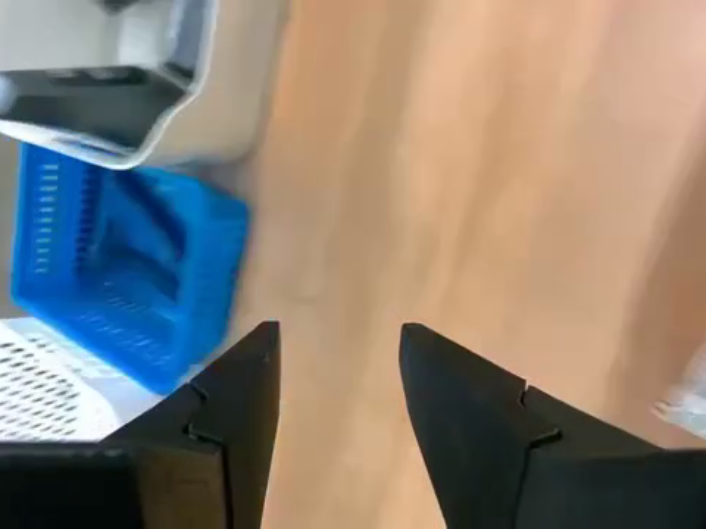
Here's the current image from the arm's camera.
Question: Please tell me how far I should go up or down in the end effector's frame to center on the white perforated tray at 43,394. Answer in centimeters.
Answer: down 14.7 centimeters

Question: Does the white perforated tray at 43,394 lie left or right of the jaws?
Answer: left

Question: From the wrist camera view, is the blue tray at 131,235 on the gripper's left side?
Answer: yep

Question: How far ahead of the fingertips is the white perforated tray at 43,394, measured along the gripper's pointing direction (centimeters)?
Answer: approximately 19.3 centimeters

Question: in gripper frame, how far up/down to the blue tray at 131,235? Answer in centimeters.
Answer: down 3.4 centimeters

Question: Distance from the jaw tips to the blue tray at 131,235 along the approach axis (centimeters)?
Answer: approximately 21.5 centimeters

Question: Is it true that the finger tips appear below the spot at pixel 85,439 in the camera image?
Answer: nope

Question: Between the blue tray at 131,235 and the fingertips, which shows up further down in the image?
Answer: the fingertips

